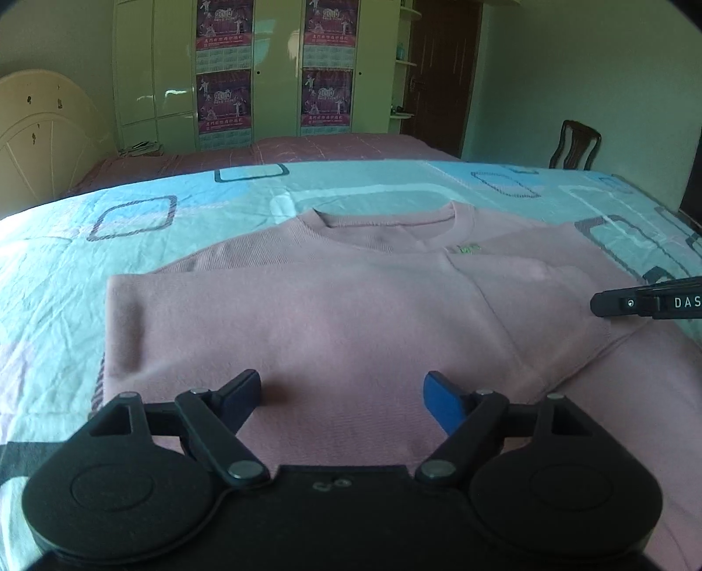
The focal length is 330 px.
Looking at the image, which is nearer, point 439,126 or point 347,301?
point 347,301

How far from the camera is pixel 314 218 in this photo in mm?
311

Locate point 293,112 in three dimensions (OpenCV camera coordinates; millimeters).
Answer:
(-372, -1379, 2143)

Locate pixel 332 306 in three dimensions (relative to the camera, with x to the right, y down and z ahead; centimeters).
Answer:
(-0.7, 0.5, 22.0)

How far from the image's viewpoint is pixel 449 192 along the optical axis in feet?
1.426

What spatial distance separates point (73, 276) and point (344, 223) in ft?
0.901

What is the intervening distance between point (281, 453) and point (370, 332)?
0.309 feet

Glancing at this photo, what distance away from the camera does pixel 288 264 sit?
0.256m

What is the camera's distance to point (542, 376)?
0.173 m

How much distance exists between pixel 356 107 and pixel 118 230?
8.077ft

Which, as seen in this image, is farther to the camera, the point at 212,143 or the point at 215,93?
the point at 212,143

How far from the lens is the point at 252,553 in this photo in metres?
0.038

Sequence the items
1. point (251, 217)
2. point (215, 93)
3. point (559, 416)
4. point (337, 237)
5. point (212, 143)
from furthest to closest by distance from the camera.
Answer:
point (212, 143) → point (215, 93) → point (251, 217) → point (337, 237) → point (559, 416)

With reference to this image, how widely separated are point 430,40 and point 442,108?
787 millimetres

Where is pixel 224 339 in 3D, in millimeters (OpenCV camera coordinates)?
(-72, 25, 188)

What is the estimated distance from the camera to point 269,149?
1486 mm

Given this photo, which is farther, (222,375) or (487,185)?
(487,185)

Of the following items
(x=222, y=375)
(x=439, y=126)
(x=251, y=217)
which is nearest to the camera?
(x=222, y=375)

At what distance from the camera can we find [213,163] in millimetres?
1470

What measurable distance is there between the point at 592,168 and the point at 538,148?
64.0 centimetres

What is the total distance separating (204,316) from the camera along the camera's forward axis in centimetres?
20.2

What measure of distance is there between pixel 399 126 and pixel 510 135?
1.147m

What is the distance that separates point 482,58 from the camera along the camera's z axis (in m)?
2.633
